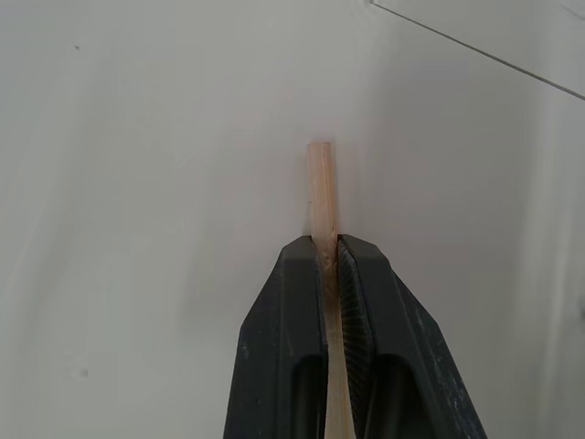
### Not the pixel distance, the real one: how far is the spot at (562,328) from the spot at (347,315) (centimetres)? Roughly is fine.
8 centimetres.

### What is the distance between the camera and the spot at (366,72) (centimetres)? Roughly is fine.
12 centimetres.

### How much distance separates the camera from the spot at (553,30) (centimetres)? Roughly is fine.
13 centimetres.

